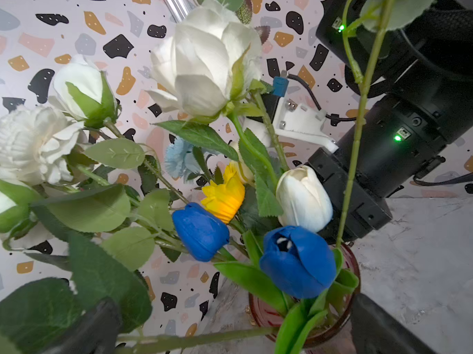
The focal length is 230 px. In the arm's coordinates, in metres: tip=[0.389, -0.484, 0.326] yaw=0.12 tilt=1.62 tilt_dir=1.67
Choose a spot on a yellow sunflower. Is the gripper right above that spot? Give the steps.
Yellow sunflower: pixel (224, 199)
Going straight down, the gripper lands: below the picture
Offset right in the picture ≈ -0.017 m
Offset up in the picture ≈ 0.118 m
Picture right, in the arm's axes = (cos(yaw), sin(yaw)) = (cos(0.12), sin(0.12)) = (0.993, 0.120)
Picture up, in the arm's axes = (-sin(yaw), cos(yaw)) = (-0.120, 0.993)
Move = offset right × picture right + offset up × picture up = -0.017 × (0.993, 0.120) + 0.118 × (-0.120, 0.993) = (-0.031, 0.115) m
Goal = tip + move = (0.389, -0.484) + (-0.031, 0.115) = (0.358, -0.369) m
Length of the move = √((-0.031)² + 0.115²) = 0.119 m
Lined up (within 0.02 m)? 0.119 ≥ 0.02, so no
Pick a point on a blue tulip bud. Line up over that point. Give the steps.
Blue tulip bud: pixel (204, 235)
Going straight down, the gripper lands: below the picture
Offset right in the picture ≈ -0.035 m
Offset up in the picture ≈ 0.081 m
Picture right, in the arm's axes = (cos(yaw), sin(yaw)) = (cos(0.12), sin(0.12)) = (0.993, 0.120)
Picture up, in the arm's axes = (-sin(yaw), cos(yaw)) = (-0.120, 0.993)
Move = offset right × picture right + offset up × picture up = -0.035 × (0.993, 0.120) + 0.081 × (-0.120, 0.993) = (-0.044, 0.076) m
Goal = tip + move = (0.389, -0.484) + (-0.044, 0.076) = (0.345, -0.408) m
Length of the move = √((-0.044)² + 0.076²) = 0.088 m
Lined up before moving (within 0.02 m)? 0.088 ≥ 0.02, so no
